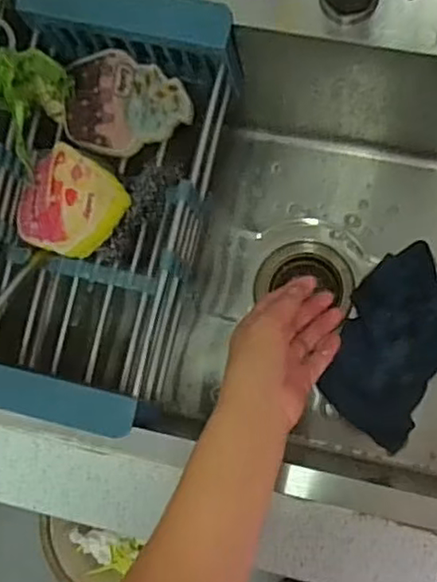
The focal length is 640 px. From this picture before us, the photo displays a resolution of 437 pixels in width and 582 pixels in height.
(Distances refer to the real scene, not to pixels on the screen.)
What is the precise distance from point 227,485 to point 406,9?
42.6cm

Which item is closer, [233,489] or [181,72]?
[233,489]

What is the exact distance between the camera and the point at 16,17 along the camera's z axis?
635 mm

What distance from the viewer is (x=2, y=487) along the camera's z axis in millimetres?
544

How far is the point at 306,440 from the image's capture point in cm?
69.1

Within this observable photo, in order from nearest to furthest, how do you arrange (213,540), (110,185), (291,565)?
(213,540) → (291,565) → (110,185)

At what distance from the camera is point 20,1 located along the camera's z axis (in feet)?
2.073

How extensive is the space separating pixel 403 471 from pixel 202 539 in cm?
36.4

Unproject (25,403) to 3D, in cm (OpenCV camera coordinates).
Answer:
(-17.0, 10.0, 56.5)

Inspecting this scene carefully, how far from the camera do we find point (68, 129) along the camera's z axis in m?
0.659

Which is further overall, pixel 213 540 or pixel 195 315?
pixel 195 315

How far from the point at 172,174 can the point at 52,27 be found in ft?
0.571

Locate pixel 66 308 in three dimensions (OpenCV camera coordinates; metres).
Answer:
(-0.154, 0.020, 0.666)

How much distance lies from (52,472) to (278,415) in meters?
0.230

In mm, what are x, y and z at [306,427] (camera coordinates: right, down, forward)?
(101, 157, 713)

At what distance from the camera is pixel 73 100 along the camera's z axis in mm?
655

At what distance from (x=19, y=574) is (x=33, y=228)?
1100 millimetres

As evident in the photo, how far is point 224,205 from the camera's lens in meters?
0.871

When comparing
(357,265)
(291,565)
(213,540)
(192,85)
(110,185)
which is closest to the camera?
(213,540)

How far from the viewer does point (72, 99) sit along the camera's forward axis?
2.148ft

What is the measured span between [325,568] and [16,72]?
1.592ft

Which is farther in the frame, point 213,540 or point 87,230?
point 87,230

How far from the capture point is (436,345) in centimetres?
67.0
